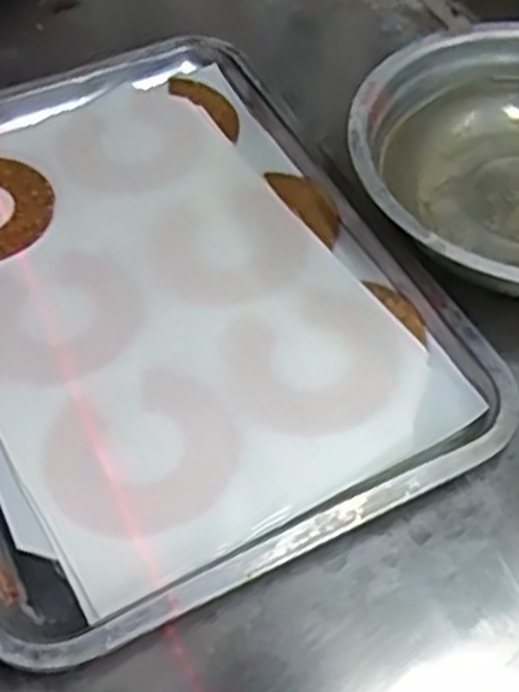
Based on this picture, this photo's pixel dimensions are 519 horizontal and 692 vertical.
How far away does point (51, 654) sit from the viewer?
345 millimetres

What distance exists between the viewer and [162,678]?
1.161 feet

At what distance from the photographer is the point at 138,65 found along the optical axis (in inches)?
22.52

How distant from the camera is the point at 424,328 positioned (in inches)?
17.80

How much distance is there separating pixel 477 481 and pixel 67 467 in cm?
18.5

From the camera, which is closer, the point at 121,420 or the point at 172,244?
the point at 121,420

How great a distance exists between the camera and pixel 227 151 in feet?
1.752

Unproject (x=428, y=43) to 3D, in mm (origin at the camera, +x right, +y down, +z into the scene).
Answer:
(99, -176, 518)

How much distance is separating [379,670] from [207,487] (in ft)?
0.347

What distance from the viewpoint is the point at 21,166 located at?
0.533 meters

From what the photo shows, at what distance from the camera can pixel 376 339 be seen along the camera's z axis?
45.0cm

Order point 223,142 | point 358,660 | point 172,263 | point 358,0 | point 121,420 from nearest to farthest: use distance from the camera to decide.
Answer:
point 358,660
point 121,420
point 172,263
point 223,142
point 358,0

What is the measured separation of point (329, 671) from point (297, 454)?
0.316 ft

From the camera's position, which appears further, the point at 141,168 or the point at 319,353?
the point at 141,168

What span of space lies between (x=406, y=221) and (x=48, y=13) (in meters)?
0.349

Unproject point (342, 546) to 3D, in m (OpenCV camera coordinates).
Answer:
(0.036, 0.086, 0.387)

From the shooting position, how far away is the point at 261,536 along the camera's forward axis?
0.382 metres

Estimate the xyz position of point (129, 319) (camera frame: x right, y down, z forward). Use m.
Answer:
(-0.066, -0.013, 0.461)

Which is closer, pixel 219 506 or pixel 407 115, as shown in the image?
pixel 219 506

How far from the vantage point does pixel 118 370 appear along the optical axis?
1.452ft

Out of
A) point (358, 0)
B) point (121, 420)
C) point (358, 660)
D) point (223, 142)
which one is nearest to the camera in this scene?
point (358, 660)

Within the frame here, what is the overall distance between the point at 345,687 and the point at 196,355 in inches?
6.83
